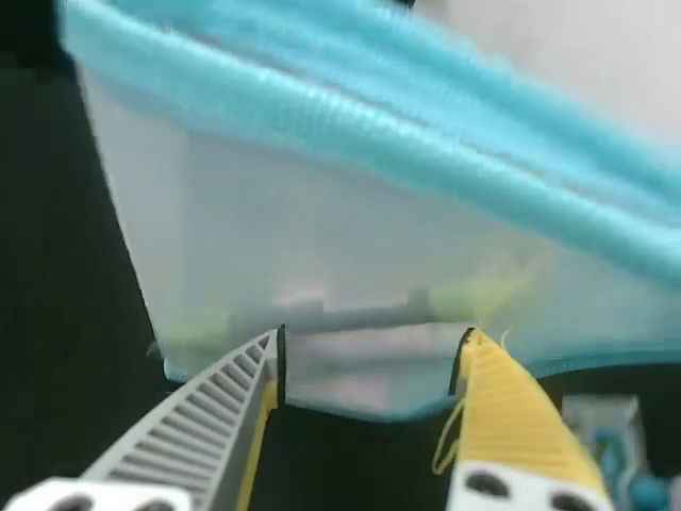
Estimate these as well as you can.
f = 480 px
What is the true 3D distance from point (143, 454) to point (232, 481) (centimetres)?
1.9
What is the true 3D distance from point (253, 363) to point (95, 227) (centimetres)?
21.9
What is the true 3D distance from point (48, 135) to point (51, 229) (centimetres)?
9.0
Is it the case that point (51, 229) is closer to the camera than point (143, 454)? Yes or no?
No.
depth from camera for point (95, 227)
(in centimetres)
30.1
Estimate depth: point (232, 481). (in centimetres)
9.7
